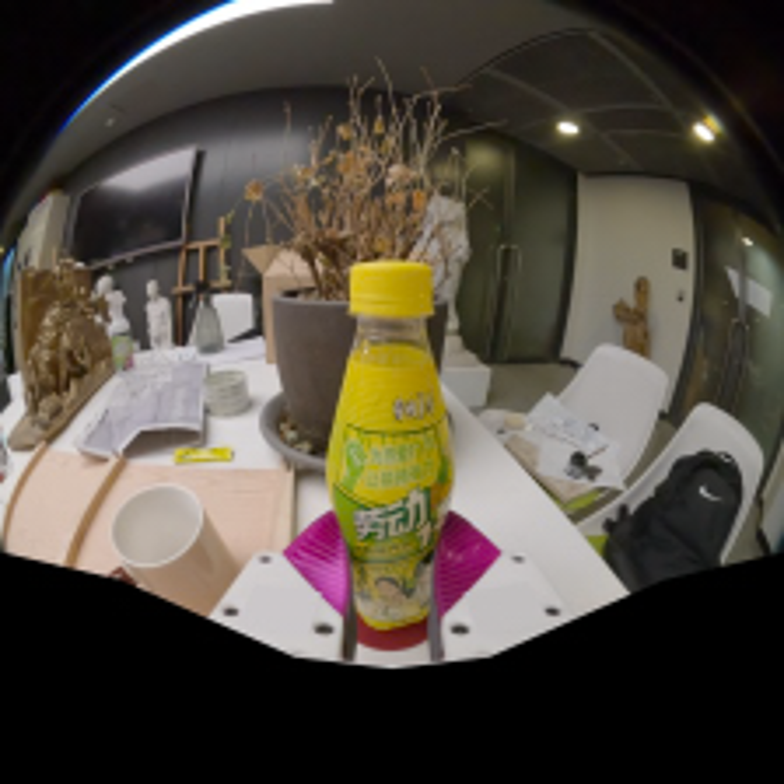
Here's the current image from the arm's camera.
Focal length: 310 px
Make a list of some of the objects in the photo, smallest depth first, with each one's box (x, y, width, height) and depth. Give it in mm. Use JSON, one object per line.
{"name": "white mug", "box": [112, 483, 126, 133], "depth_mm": 175}
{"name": "gray plant pot", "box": [273, 290, 175, 158], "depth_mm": 298}
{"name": "cardboard box", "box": [245, 245, 70, 119], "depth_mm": 632}
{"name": "glass bottle", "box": [192, 284, 32, 70], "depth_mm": 734}
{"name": "white chair", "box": [560, 343, 108, 137], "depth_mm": 904}
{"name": "wooden board", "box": [508, 434, 87, 70], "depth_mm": 906}
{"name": "white chair", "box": [214, 294, 42, 46], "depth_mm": 1506}
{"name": "white plaster statue", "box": [147, 280, 28, 70], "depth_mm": 1671}

